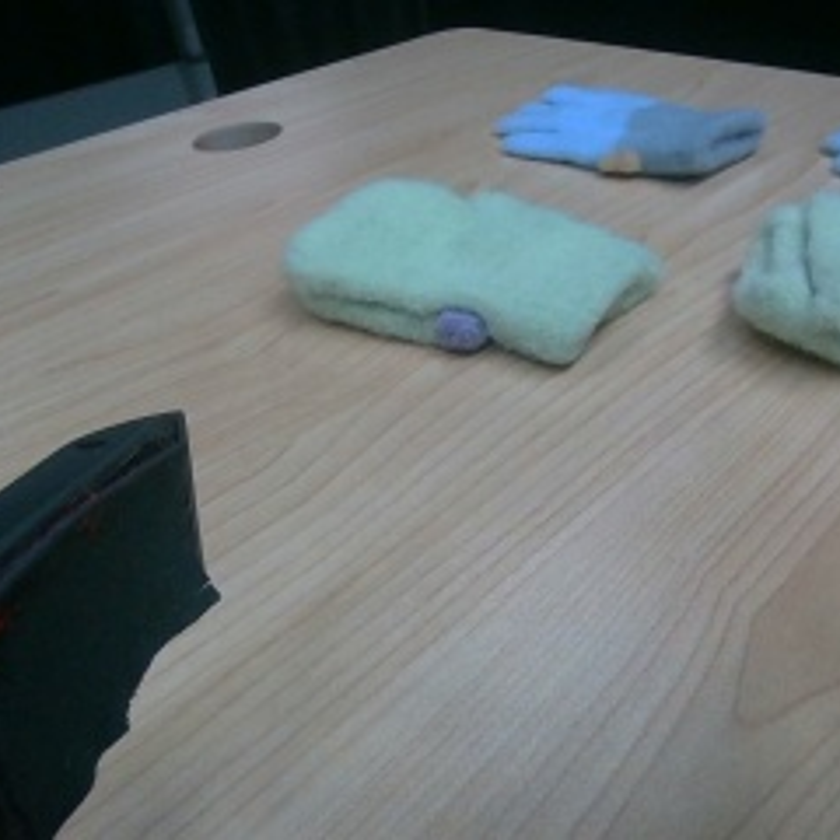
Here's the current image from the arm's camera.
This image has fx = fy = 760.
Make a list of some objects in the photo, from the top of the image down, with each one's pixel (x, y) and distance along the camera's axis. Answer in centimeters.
1. blue knit glove: [607, 131], 35.0 cm
2. light green fuzzy sock: [432, 264], 23.9 cm

